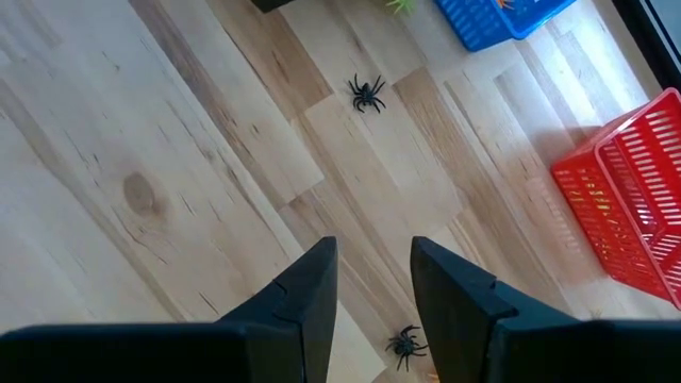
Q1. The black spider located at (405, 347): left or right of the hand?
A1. Right.

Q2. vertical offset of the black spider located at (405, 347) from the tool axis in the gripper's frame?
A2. Down 148 mm.

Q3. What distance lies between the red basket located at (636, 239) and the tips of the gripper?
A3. About 277 mm.

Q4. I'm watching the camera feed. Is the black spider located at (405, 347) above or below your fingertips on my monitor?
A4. Below.

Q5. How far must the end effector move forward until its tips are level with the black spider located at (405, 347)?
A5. About 109 mm.

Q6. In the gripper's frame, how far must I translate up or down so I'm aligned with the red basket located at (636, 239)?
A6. Down 76 mm.

